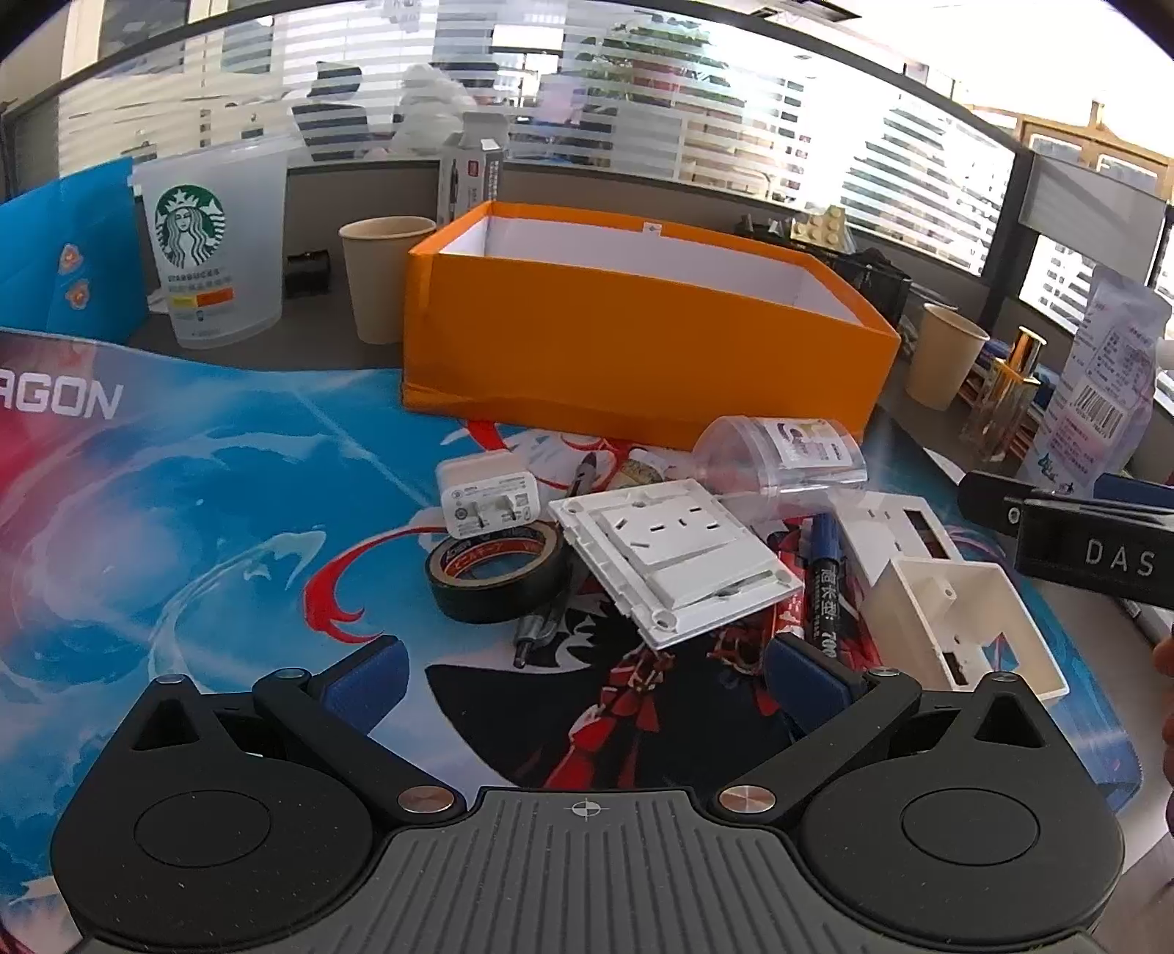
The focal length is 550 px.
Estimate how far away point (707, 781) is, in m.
0.17
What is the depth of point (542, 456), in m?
0.31
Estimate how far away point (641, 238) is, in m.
0.42
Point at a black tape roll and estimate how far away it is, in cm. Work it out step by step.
Location: (503, 597)
Edge pixels: (431, 587), (566, 563)
Size in pixels = sqrt((566 - 431)^2 + (587 - 563)^2) = 137 px
True size ≈ 5.3 cm
Distance = focal length * true size / size in pixels = 550 * 5.3 / 137 = 21.3 cm
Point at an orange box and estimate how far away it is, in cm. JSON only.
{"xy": [540, 316], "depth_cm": 27.8}
